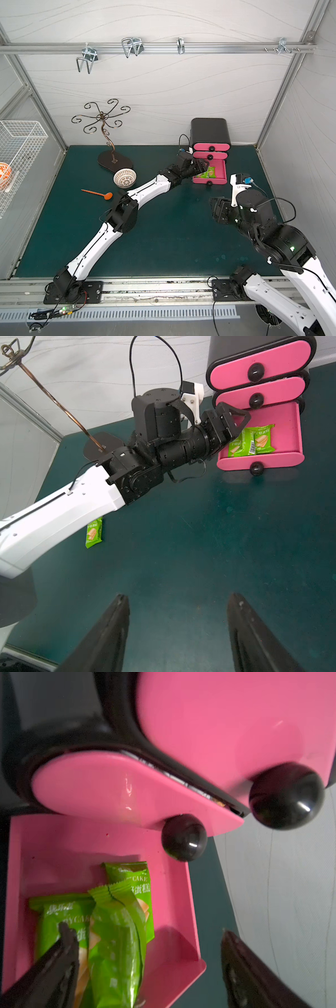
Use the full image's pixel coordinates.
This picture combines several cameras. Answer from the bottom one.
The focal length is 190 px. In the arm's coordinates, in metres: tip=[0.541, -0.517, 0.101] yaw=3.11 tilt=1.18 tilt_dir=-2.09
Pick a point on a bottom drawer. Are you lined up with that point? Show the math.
Bottom drawer: pixel (179, 904)
Spot straight below the gripper: (118, 941)
Gap right in the picture: about 0.105 m
Gap up in the picture: about 0.033 m
Picture right, in the arm's axes = (cos(yaw), sin(yaw)) = (cos(3.11), sin(3.11)) = (-1.000, 0.032)
Picture up, in the arm's axes = (-sin(yaw), cos(yaw)) = (-0.032, -1.000)
Move = gap right * picture right + gap up * picture up = 0.105 * (-1.000, 0.032) + 0.033 * (-0.032, -1.000) = (-0.106, -0.030) m
Goal = tip + move = (0.541, -0.517) + (-0.106, -0.030) = (0.435, -0.547) m
Distance to move = sqrt((-0.106)^2 + (-0.030)^2) = 0.110 m
Lined up (within 0.02 m)? 0.110 >= 0.02, so no
